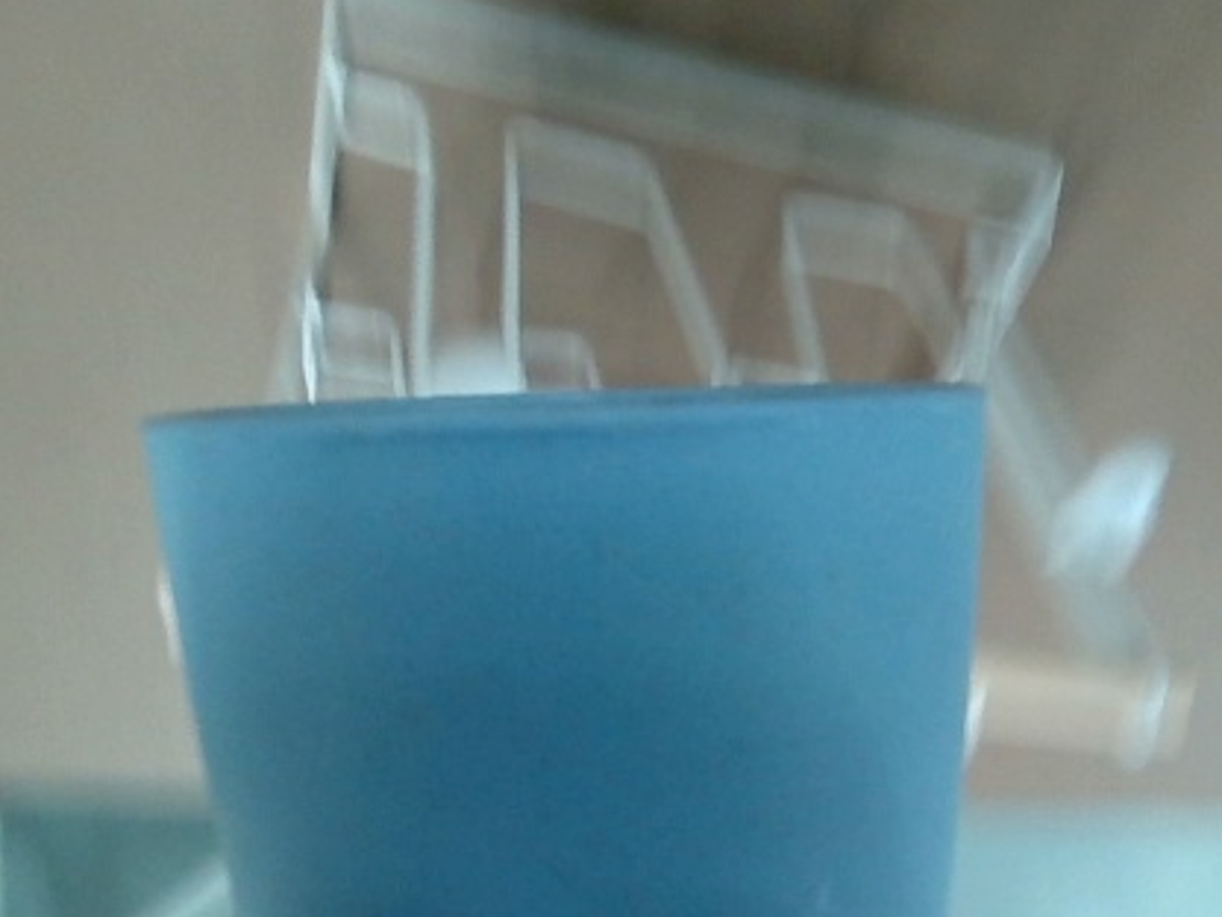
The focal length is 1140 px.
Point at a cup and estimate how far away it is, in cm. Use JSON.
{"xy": [577, 683], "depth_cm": 8.5}
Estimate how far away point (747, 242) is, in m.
0.371
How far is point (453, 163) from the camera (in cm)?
33.5
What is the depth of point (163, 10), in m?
0.295
